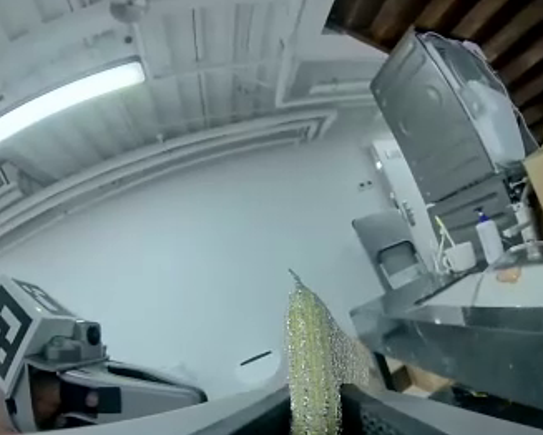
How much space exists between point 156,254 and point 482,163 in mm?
2666

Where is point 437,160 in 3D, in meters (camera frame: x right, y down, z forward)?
(0.826, -0.322, 1.106)

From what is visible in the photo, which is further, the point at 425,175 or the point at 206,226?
the point at 206,226

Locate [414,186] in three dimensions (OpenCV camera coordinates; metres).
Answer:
(1.719, -0.425, 2.769)

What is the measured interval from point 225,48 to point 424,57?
1.552 metres

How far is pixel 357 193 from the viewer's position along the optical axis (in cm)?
283.8

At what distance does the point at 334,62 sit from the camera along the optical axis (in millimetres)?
2177

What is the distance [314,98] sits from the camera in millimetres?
2398

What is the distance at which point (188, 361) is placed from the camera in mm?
2147

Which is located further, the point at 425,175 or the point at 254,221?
the point at 254,221

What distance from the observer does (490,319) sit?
0.313 metres

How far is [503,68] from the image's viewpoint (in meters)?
1.469

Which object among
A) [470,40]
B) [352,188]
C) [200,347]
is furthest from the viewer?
[352,188]

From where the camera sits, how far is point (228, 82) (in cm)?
232.4

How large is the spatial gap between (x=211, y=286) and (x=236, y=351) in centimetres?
66.6

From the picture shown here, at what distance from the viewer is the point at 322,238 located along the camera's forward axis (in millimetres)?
2619

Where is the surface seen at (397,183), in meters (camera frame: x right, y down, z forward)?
(1.501, -0.452, 2.801)

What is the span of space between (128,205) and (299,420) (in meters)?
2.956

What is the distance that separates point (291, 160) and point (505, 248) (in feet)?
8.136

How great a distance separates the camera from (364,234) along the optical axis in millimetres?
2490

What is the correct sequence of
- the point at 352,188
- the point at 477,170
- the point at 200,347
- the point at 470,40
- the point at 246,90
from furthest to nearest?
the point at 352,188 > the point at 246,90 > the point at 200,347 > the point at 470,40 > the point at 477,170

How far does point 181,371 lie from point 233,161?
219.4 centimetres

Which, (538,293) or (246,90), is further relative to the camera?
(246,90)
